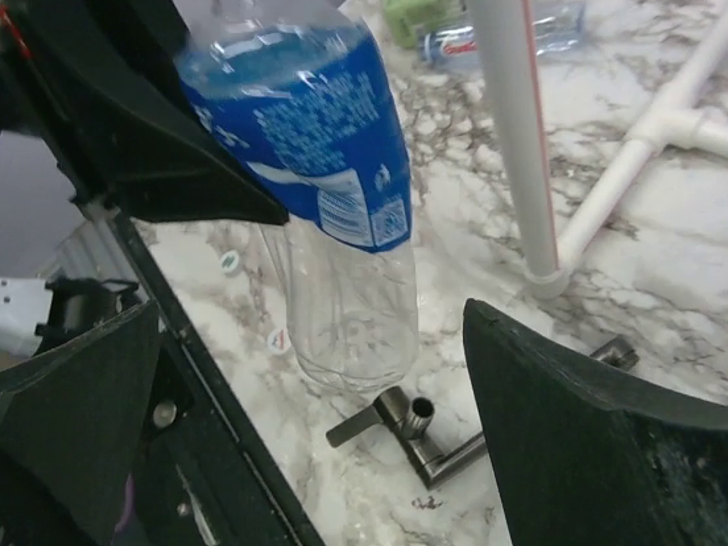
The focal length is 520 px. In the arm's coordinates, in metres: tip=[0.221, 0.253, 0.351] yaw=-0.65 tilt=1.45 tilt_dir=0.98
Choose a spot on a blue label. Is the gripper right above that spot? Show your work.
Blue label: at (318, 136)
Going straight down, the gripper lands at: (491, 476)
Gap right in the image: about 0.014 m, ignoring height (the point only appears left of the landing spot because of the viewpoint)
Gap up in the image: about 0.042 m
Image right, in the arm's axes = (cos(yaw), sin(yaw)) = (cos(-0.65), sin(-0.65)) = (0.796, -0.605)
Image up, in the arm's axes = (-sin(yaw), cos(yaw)) = (0.605, 0.796)
Move = gap right * image right + gap up * image up = 0.014 * (0.796, -0.605) + 0.042 * (0.605, 0.796) = (0.037, 0.025) m
New position = tip + move = (0.221, 0.253) + (0.037, 0.025) = (0.258, 0.278) m
Distance to move = sqrt(0.037^2 + 0.025^2) = 0.045 m
Lined up (within 0.02 m)? 0.045 >= 0.02, so no
